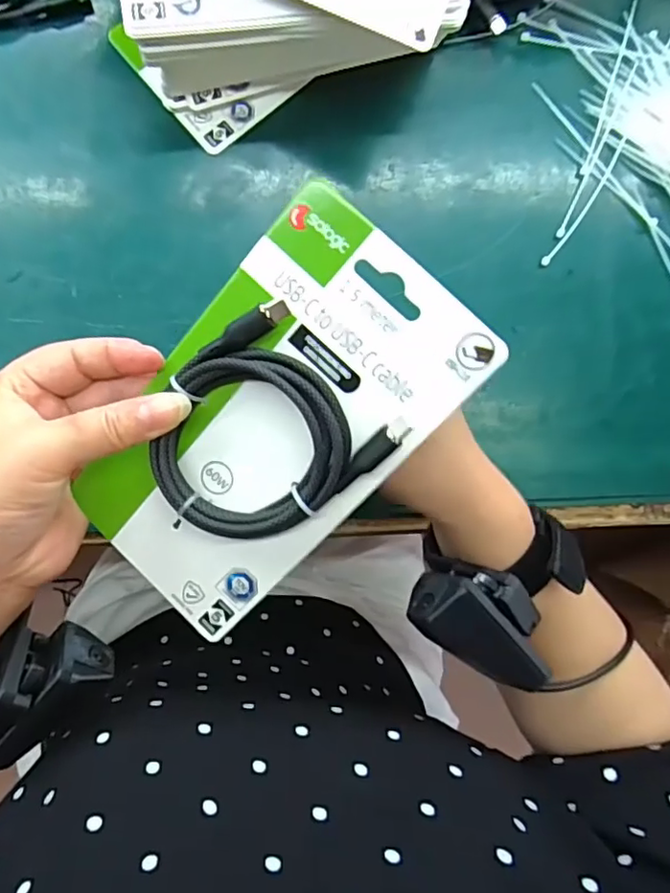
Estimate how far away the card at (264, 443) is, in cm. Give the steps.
Opposite edges: (119, 554), (415, 261)
Physical span ≈ 16.9 cm
Span in the image = √((415 − 119)² + (554 − 261)²) = 416 px
Focal length ≈ 580 px
Depth = focal length × physical span ÷ span in the image = 580 × 16.9 ÷ 416 = 23.6 cm
